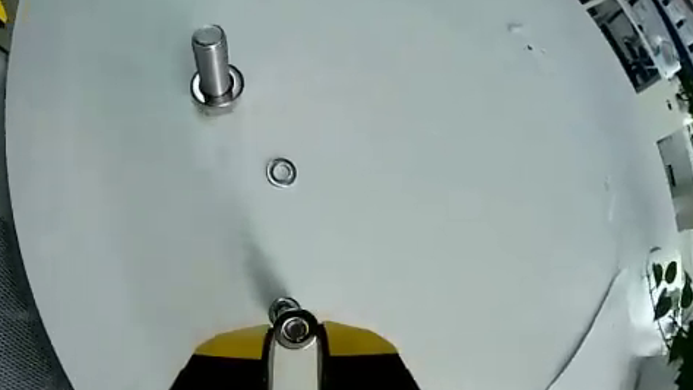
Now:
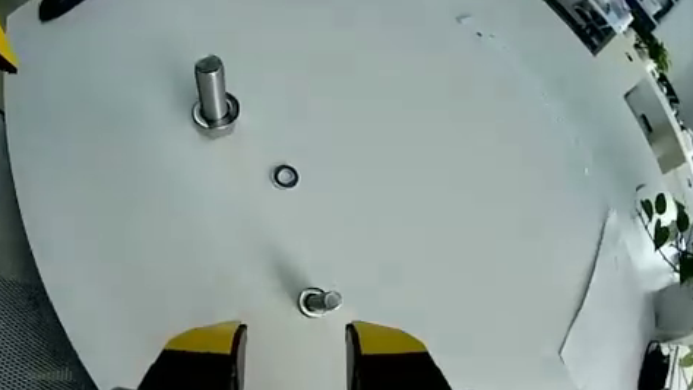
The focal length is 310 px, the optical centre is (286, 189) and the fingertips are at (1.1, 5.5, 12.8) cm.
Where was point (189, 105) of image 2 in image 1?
[188, 77]
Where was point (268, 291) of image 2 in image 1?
[243, 294]
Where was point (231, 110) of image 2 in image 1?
[235, 85]
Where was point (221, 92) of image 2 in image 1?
[223, 66]
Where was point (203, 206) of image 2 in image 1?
[186, 191]
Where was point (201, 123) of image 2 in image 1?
[199, 98]
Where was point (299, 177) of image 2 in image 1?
[297, 175]
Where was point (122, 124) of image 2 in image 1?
[117, 87]
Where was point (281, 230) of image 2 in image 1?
[267, 230]
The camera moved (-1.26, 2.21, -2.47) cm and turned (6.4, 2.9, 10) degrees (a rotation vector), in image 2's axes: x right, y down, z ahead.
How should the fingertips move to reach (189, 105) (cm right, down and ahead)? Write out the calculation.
In image 1: (188, 77)
Lens distortion: too large to triangulate
Depth by eye ≈ 24.5 cm
Right of the camera ≈ -8.2 cm
Down from the camera ≈ -7.1 cm
From the fingertips = (right, down, depth) - fingertips = (-8.2, -7.1, 24.5) - (1.1, 5.5, 12.8) = (-9.3, -12.6, 11.7) cm
Between the fingers? no
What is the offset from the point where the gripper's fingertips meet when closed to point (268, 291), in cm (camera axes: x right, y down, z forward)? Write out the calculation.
In image 1: (243, 294)
Lens distortion: small
Corrected for the turn = (243, 294) rotated by (-6.4, -2.9, -10) degrees = (248, 343)
Shift in y = 343 - 291 = 52 px
Pixels from centre = 343 - 189 = 154 px
Depth = (focal length × move down - pixels from centre × move ahead) / shift = (310 × 2.21 - 154 × (-2.47)) / 52 = (685.1 - (-380.38)) / 52 = 1065.48 / 52 = 20.5 cm
Right of the camera ≈ -1.3 cm
Down from the camera ≈ 7.0 cm
From the fingertips = (right, down, depth) - fingertips = (-1.3, 7.0, 20.5) - (1.1, 5.5, 12.8) = (-2.4, 1.5, 7.7) cm
Between the fingers? no
